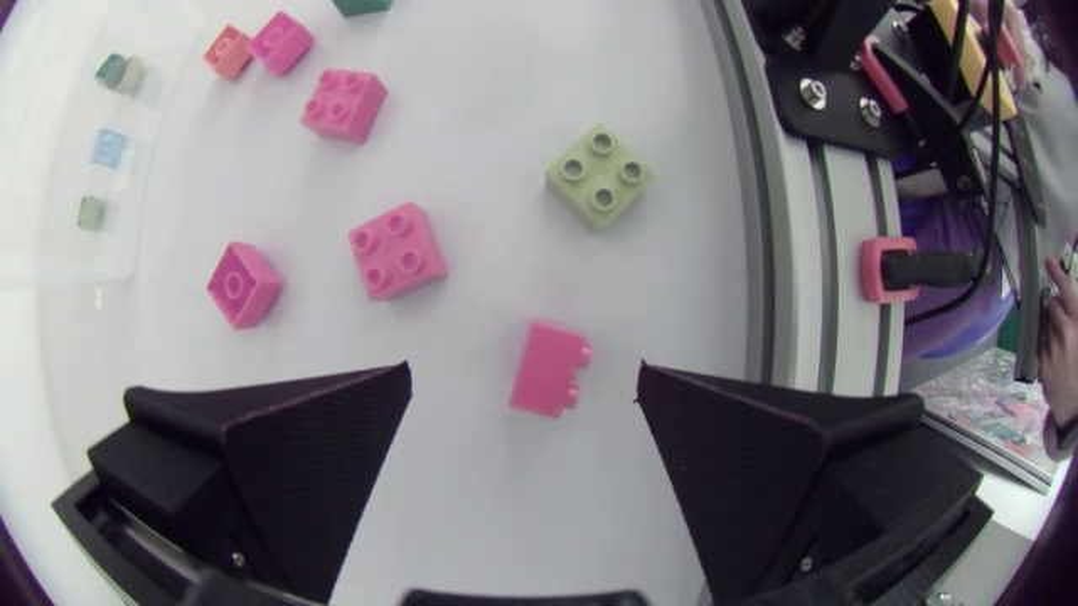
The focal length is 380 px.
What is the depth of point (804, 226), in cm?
11.8
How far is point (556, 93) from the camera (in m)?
0.164
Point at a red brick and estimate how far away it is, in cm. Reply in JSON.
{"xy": [551, 366], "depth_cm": 12.9}
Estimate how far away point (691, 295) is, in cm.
15.7
